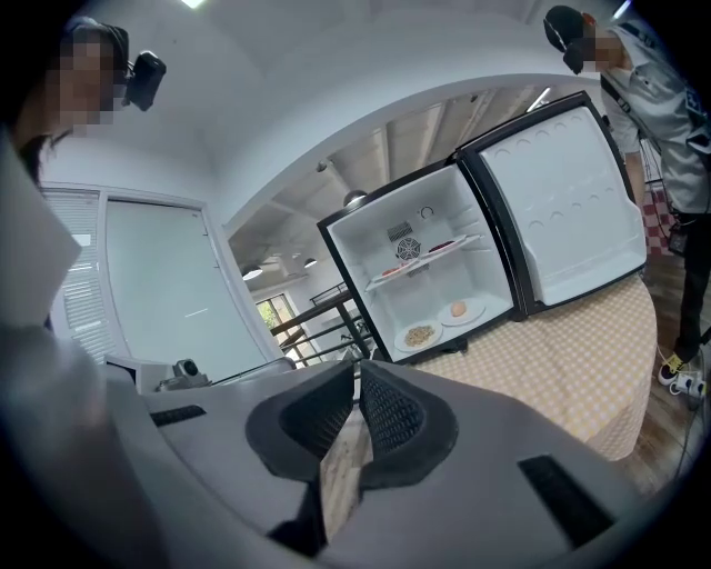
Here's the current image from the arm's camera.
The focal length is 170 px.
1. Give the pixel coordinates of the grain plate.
419,336
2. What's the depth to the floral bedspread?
floral bedspread not visible
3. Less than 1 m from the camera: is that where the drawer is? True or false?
not visible
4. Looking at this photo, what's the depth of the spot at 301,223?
4.25 m
